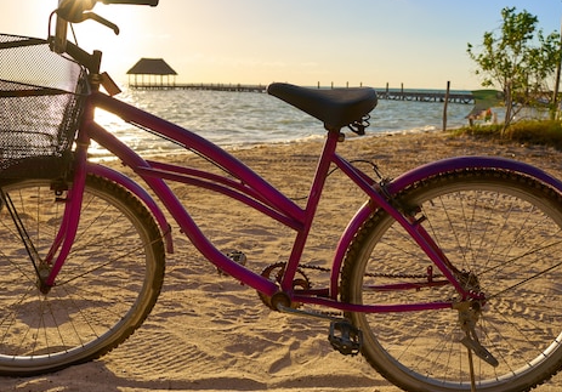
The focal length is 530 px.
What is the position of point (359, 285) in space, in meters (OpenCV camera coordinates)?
(0.34, 0.39, 2.32)

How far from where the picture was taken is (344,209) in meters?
5.89

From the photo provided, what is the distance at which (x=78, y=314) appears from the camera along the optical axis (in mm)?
3124

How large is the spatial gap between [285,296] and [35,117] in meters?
1.28

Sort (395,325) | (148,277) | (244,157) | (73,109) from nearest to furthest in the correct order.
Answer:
(73,109) < (148,277) < (395,325) < (244,157)

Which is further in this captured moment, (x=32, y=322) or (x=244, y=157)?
(x=244, y=157)

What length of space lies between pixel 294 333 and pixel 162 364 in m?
0.76

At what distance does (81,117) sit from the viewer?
2.22m

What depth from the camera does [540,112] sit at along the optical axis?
13.7 metres

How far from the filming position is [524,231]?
4.97m

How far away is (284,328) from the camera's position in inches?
121

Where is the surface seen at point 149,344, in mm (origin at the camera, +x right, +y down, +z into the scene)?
(-703, 792, 2872)

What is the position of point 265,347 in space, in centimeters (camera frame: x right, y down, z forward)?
(-8, 81, 286)

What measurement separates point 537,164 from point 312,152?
437cm

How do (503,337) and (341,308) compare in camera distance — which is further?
(503,337)

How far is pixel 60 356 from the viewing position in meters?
2.61

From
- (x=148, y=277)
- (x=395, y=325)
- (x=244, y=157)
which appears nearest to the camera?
(x=148, y=277)

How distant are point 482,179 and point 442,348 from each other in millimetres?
1109

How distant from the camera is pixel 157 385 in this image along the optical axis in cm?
252

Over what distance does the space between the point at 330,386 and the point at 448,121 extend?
3912 cm

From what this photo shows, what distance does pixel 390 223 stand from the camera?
2.24m

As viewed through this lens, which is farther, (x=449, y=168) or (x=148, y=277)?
(x=148, y=277)

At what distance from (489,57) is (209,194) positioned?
34.0 ft
